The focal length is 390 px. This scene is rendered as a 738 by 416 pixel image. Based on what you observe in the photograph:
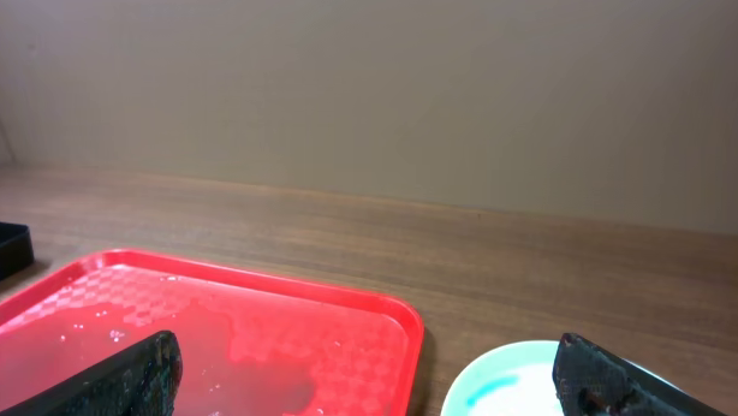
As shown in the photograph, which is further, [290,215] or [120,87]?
[120,87]

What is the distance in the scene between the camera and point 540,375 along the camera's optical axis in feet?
0.989

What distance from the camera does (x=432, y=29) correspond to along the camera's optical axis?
0.529 m

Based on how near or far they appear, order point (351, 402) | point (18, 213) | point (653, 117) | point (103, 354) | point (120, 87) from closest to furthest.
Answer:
1. point (351, 402)
2. point (103, 354)
3. point (653, 117)
4. point (18, 213)
5. point (120, 87)

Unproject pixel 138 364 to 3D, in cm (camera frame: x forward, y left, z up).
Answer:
(7.8, 4.6, -3.2)

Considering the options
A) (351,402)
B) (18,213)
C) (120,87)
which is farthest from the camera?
(120,87)

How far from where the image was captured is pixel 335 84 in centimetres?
59.5

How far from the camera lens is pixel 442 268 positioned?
18.24 inches

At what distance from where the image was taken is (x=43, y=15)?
0.677 meters

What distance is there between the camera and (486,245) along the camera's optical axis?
1.673 feet

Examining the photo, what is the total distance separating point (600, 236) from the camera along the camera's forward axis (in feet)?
1.749

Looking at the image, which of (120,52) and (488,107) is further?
(120,52)

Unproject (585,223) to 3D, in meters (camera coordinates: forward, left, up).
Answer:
(0.566, -0.316, -0.022)

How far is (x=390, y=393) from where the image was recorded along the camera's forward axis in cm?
30.2

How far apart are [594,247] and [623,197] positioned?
4.26 inches

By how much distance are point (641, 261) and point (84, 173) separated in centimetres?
95.6

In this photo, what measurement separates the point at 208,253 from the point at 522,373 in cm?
38.5

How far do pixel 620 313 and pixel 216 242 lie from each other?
0.480 m

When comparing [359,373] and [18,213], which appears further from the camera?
[18,213]

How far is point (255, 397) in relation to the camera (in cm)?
29.8

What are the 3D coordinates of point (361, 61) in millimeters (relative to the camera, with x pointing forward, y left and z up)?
(572, 11, 214)

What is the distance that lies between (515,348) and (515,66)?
1.249 feet

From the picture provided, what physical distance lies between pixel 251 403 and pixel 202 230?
12.57 inches
